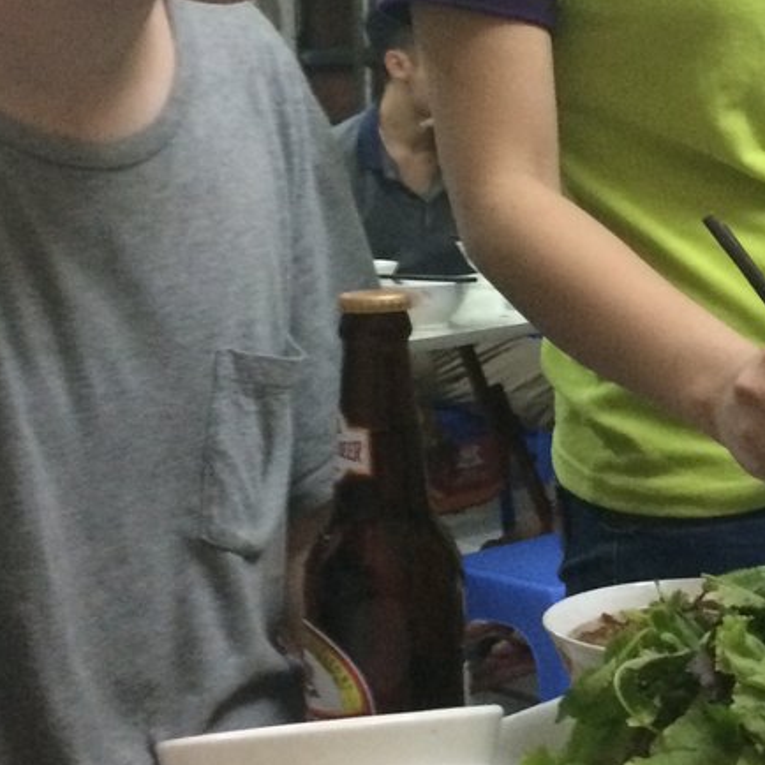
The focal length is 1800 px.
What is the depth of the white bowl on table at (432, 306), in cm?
382.8
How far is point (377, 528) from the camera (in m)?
1.052
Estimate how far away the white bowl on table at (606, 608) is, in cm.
109.7
